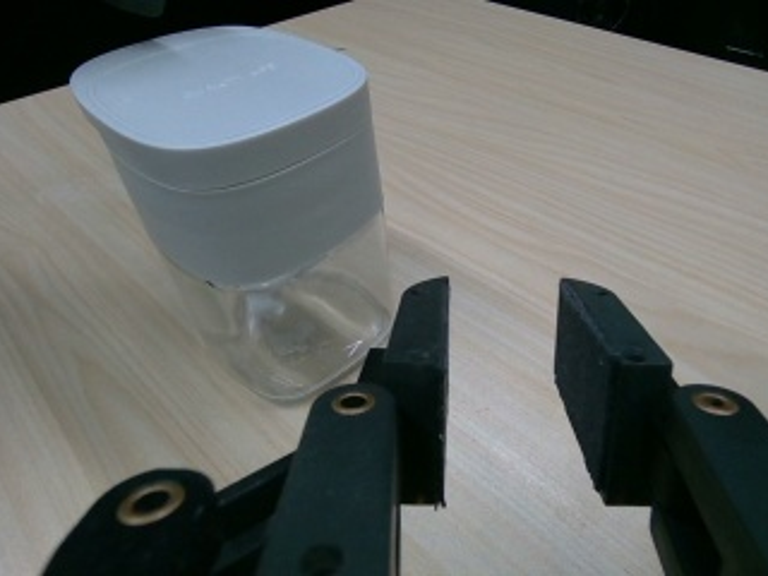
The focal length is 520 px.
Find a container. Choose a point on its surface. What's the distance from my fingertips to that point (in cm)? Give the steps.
Where the fingertips would meet: at (501, 318), depth ≈ 11.2 cm
Container: at (226, 106), depth ≈ 14.6 cm
Forward = object depth - fingertip depth = 14.6 - 11.2 = 3.4 cm
Right of the fingertips ≈ -7.4 cm
Down from the fingertips ≈ -5.7 cm
Straight-line distance = √(forward² + right² + down²) = √(3.4² + (-7.4)² + (-5.7)²) = 9.9 cm
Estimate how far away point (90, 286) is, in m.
0.256
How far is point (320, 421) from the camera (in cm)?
6.8
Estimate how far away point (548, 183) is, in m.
0.324
